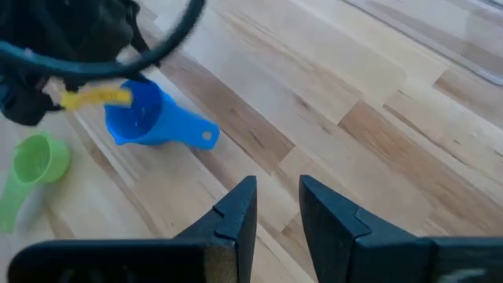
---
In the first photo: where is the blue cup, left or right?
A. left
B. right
A. left
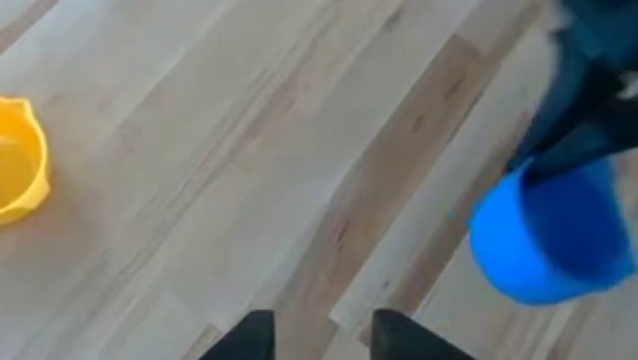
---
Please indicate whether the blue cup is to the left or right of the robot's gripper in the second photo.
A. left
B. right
B. right
